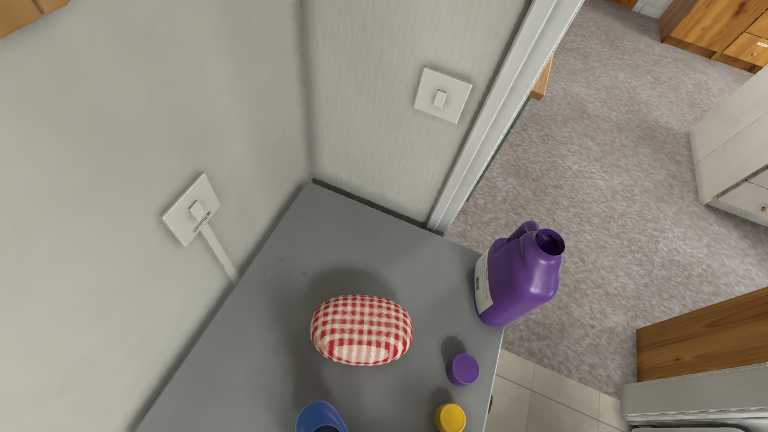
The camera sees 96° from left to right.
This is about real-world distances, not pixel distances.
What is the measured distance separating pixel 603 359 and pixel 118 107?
1983 millimetres

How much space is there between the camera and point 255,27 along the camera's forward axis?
0.488 meters

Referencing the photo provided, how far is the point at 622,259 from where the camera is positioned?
1941mm

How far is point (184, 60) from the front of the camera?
39.4 centimetres

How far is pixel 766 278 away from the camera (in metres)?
2.008

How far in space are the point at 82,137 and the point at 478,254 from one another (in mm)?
754

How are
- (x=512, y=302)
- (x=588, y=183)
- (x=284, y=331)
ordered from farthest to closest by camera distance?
(x=588, y=183) → (x=284, y=331) → (x=512, y=302)

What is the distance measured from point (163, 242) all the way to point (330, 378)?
0.386 m

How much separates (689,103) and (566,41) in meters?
1.119

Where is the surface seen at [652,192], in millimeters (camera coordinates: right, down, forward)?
(1748, -153, 2252)

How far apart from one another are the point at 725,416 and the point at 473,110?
4.456ft

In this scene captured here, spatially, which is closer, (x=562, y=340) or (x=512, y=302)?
(x=512, y=302)

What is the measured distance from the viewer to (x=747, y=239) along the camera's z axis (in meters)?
2.148

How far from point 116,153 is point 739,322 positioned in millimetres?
1857

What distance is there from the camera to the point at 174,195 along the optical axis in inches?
18.39

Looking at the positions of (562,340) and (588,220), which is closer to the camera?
(562,340)

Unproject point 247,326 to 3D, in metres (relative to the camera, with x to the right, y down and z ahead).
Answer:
(-0.272, 0.220, 0.690)

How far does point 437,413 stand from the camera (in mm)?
638

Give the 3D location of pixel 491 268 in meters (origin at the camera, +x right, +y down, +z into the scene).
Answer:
(0.219, 0.107, 0.704)

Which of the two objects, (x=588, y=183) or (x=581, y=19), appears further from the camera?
(x=581, y=19)

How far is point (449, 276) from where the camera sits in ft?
2.647

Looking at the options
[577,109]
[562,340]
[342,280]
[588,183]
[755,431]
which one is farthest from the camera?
[577,109]

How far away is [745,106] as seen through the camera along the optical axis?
2.215 m
